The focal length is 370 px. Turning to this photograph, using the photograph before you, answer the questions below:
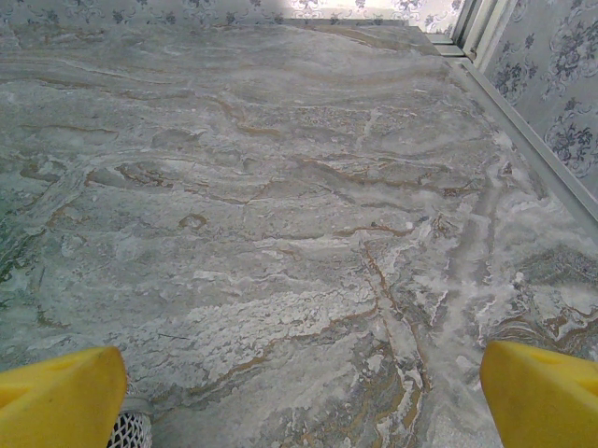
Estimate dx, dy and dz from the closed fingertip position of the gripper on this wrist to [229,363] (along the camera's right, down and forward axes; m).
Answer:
(-0.031, 0.024, 0.063)

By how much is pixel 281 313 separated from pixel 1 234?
0.154 meters

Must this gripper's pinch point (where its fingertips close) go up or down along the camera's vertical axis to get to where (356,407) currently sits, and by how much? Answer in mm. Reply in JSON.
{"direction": "down", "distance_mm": 39}

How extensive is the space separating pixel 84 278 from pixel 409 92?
27.6 cm

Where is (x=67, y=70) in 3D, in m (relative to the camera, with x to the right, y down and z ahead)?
(-0.192, -0.127, 0.298)

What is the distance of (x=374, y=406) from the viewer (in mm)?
149

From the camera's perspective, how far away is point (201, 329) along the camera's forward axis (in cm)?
16.5

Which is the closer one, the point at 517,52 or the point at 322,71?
the point at 322,71

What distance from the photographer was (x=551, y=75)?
34.8cm

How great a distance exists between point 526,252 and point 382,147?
4.42 inches

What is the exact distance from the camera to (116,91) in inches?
11.12

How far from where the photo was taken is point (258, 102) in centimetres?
28.5

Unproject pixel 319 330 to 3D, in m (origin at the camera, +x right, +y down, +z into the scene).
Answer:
(0.009, 0.049, 0.168)

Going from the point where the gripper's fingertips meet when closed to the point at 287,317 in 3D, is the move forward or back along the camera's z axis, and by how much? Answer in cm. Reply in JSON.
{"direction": "forward", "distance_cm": 7.8}

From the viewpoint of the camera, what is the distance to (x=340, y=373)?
0.513 feet

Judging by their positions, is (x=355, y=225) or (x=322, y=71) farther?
(x=322, y=71)

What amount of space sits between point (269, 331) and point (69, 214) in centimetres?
13.2

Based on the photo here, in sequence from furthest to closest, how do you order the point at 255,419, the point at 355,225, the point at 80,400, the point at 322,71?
the point at 322,71
the point at 355,225
the point at 255,419
the point at 80,400

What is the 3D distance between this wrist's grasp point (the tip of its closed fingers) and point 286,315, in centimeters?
8.0

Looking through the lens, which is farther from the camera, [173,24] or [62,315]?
[173,24]

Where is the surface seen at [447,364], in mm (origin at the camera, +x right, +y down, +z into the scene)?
(66, 63, 162)

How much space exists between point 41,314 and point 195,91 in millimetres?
197

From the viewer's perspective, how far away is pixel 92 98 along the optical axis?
10.79 inches

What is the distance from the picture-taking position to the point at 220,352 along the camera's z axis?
0.159 meters

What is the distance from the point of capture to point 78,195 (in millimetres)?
211

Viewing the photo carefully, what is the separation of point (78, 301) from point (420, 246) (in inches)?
6.93

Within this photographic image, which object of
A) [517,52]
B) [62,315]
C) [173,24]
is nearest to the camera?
[62,315]
